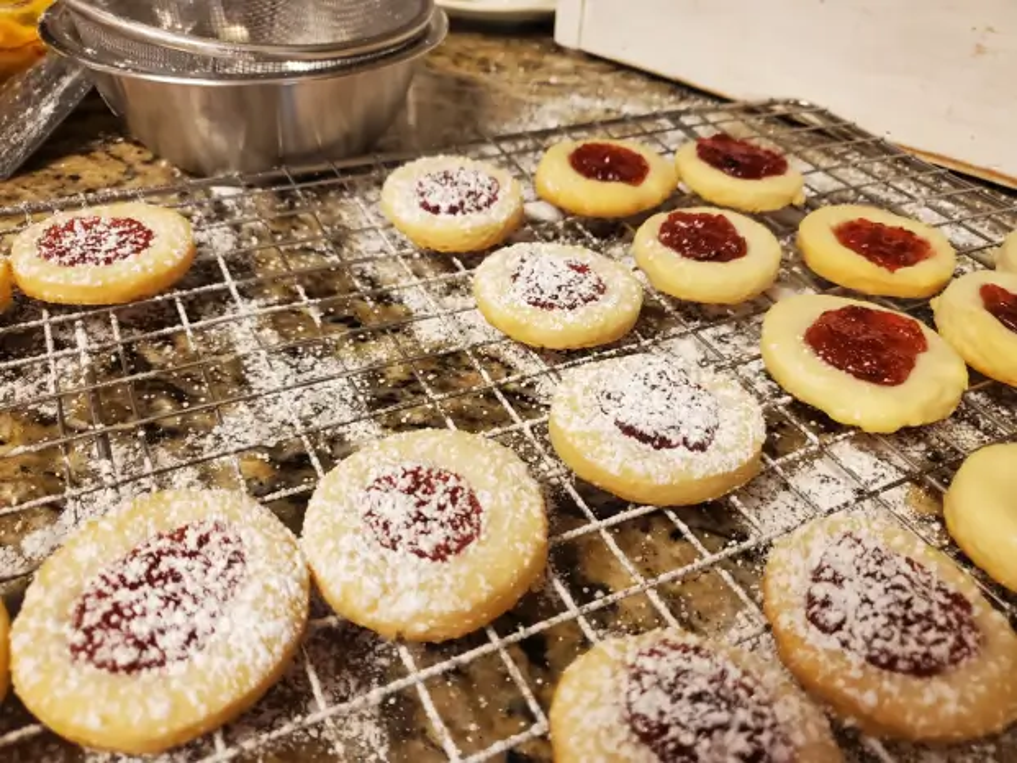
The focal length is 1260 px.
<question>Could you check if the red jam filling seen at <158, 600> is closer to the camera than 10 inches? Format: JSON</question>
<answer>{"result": true}</answer>
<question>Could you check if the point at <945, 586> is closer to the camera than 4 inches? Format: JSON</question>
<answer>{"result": false}</answer>
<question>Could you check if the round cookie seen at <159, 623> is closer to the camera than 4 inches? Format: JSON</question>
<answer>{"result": false}</answer>
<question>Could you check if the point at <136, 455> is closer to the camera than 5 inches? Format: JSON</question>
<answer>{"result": false}</answer>
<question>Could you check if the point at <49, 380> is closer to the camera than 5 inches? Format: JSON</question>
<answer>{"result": false}</answer>
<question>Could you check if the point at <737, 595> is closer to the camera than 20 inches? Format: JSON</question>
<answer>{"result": true}</answer>
